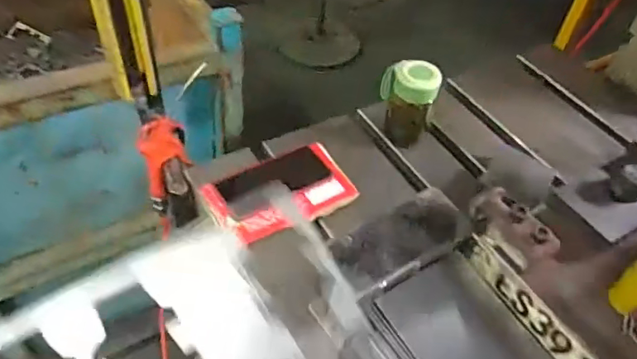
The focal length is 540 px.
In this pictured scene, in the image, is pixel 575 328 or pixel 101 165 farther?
pixel 101 165

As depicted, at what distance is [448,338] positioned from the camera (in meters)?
0.579

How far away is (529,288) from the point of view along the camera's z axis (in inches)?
21.98

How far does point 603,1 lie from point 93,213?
47.20 inches

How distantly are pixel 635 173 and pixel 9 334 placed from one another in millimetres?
625

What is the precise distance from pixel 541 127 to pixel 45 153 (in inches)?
36.78

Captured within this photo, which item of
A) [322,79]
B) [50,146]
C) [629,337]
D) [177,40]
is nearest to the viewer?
[629,337]

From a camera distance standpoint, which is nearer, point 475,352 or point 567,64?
point 475,352

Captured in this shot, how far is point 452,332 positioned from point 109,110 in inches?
30.02

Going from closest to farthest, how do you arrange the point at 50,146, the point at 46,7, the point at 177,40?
the point at 50,146
the point at 177,40
the point at 46,7

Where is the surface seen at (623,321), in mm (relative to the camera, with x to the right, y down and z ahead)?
(299, 139, 527)

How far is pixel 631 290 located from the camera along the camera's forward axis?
0.521 meters

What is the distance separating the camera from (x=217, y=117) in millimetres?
1124

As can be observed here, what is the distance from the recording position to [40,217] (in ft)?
3.543

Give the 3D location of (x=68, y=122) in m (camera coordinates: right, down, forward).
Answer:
(-0.466, -0.107, 1.001)

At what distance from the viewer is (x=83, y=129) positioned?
40.24 inches

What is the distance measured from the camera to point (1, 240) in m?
1.064

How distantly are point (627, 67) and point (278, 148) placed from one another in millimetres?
688

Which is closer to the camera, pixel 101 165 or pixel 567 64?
pixel 101 165

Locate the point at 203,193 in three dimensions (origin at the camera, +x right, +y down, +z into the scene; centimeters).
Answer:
(-16.3, 2.0, 75.8)

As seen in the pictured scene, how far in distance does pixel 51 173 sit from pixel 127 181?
144 millimetres

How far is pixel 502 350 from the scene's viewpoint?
56.5cm

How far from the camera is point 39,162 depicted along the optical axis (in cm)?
101.6
